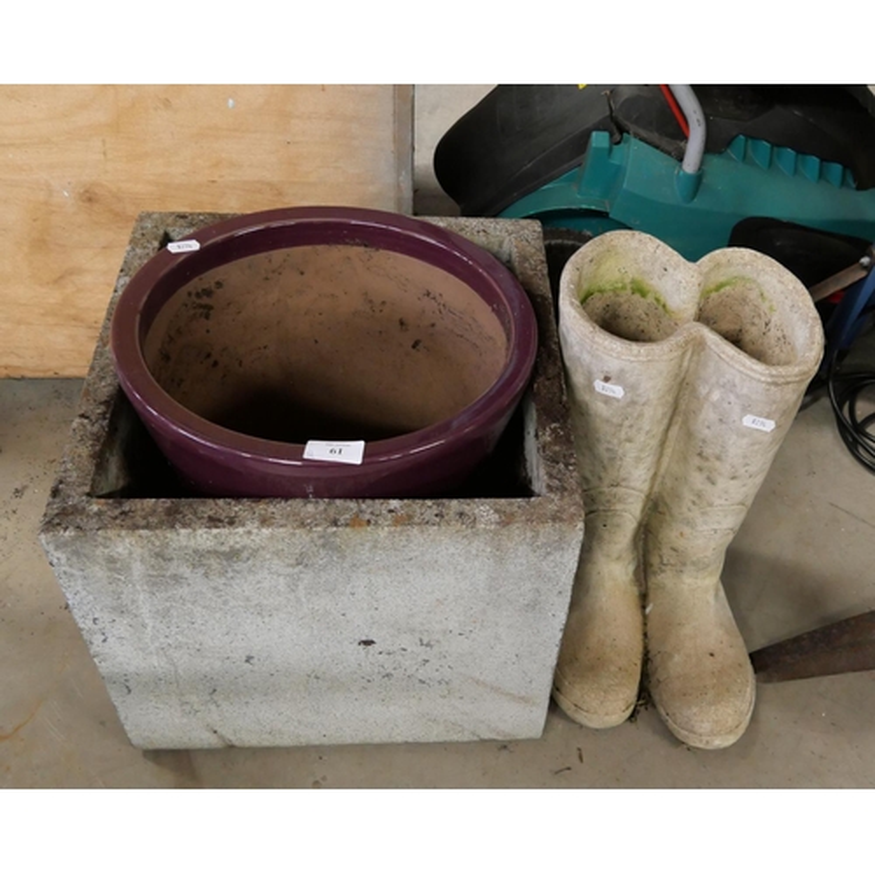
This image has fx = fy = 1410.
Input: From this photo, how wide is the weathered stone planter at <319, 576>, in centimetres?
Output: 37.0 centimetres
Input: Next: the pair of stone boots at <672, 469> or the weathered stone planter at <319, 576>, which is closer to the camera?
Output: the weathered stone planter
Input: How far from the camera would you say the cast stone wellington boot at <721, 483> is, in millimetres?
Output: 1067 millimetres
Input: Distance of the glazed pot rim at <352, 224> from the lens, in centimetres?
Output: 106.7 centimetres
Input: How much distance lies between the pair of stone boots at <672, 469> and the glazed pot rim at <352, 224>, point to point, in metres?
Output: 0.313 metres
